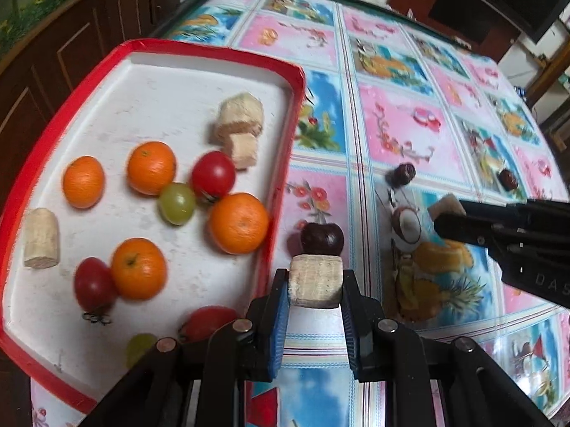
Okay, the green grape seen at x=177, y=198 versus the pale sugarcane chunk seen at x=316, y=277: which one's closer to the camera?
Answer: pale sugarcane chunk
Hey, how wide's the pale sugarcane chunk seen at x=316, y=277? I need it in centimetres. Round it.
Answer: 2
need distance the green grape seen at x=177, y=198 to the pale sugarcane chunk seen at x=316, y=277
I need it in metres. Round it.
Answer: 0.09
